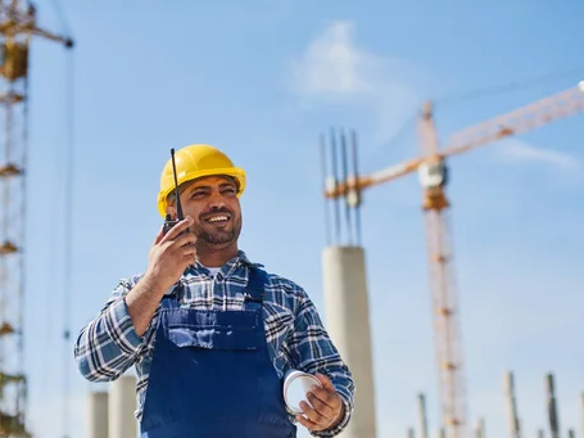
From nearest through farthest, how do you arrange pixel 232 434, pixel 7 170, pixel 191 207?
pixel 232 434
pixel 191 207
pixel 7 170

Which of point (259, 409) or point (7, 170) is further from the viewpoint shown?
point (7, 170)

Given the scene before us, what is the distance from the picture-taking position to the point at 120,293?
267cm

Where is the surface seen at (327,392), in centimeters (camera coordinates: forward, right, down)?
(242, 9, 44)

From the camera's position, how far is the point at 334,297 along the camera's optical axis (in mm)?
9292

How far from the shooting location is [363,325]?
30.1 feet

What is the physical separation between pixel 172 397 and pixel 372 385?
21.9 ft

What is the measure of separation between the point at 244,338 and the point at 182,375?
19cm

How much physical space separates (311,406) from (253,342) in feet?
0.76

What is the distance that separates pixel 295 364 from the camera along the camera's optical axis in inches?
108

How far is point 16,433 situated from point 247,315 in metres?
34.6

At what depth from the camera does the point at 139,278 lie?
2.71 m

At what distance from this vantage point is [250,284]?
105 inches

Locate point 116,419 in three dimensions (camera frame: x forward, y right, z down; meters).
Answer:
(15.55, -2.85, 3.25)

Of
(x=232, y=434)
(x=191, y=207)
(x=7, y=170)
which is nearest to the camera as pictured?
(x=232, y=434)

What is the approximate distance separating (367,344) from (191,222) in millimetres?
6735

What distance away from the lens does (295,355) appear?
2.73 m

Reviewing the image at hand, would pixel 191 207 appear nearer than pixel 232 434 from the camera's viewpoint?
No

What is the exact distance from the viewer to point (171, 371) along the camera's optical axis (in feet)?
8.01

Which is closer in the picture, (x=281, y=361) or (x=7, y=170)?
(x=281, y=361)

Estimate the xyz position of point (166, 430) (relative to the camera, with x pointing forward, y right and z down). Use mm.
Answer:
(2399, -315, 530)

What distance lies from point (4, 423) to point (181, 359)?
35.6 m

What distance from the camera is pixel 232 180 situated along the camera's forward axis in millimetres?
2922
